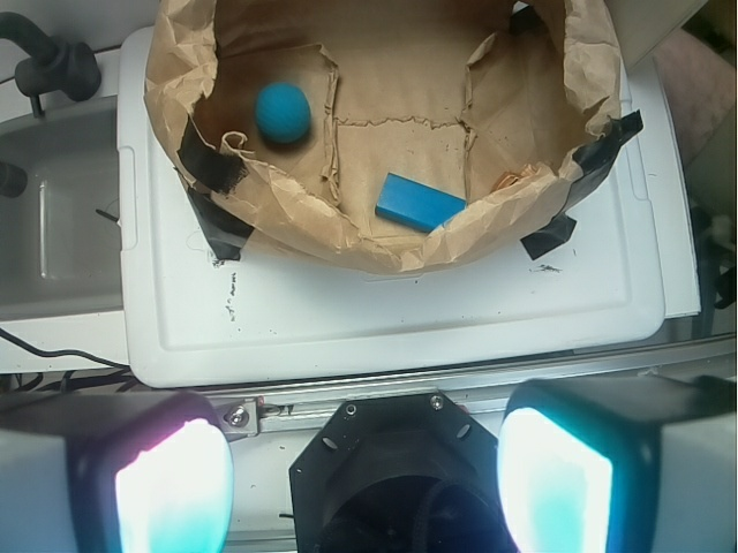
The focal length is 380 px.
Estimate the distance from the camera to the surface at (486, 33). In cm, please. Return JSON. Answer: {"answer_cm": 29.2}
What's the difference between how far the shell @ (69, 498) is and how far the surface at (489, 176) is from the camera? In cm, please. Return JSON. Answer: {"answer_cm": null}
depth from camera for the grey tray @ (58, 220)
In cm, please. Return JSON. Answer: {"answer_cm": 36.6}
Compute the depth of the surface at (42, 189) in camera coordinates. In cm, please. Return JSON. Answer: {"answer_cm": 36.7}
